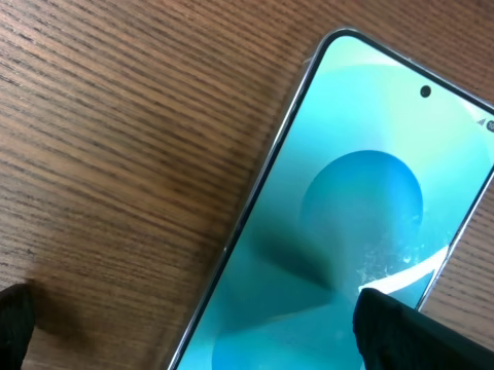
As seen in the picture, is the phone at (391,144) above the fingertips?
Yes.

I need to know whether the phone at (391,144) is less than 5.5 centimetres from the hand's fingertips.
No.

